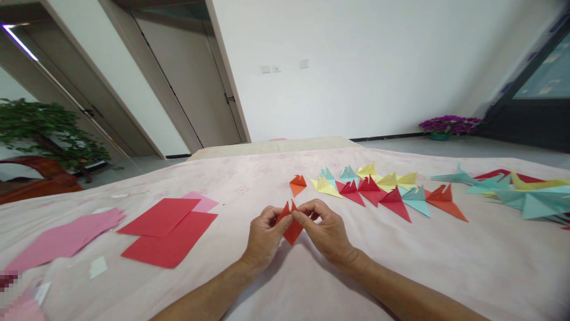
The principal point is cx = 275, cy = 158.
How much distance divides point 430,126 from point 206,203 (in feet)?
8.684

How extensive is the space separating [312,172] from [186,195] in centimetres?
47.8

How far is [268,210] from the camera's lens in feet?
0.888

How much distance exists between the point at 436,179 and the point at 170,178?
99.6 cm

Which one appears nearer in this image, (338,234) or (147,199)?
(338,234)

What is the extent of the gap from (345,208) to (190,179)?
59.3 cm

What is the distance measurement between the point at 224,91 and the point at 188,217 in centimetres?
220.8

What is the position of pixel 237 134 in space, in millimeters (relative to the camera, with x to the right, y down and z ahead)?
(-619, -512, 2281)

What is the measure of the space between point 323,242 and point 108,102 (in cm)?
273.5

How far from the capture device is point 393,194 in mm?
357

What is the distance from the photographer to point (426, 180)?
1.456ft

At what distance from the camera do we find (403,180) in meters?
0.441

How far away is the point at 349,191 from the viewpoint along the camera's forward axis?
16.12 inches

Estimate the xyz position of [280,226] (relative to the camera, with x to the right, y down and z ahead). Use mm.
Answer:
(9, 163, 250)

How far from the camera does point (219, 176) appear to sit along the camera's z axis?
59.0 centimetres

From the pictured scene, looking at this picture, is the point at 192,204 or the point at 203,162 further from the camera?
the point at 203,162

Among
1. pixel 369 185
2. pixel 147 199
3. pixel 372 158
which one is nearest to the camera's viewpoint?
pixel 369 185

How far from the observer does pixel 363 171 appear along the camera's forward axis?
19.23 inches

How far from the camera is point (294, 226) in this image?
283 mm

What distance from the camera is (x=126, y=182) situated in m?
0.700

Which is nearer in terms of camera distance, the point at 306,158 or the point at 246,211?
the point at 246,211

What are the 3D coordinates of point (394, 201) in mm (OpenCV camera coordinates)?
(316, 153, 370)

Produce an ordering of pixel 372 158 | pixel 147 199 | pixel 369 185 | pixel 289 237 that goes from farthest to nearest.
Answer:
pixel 372 158 > pixel 147 199 > pixel 369 185 > pixel 289 237
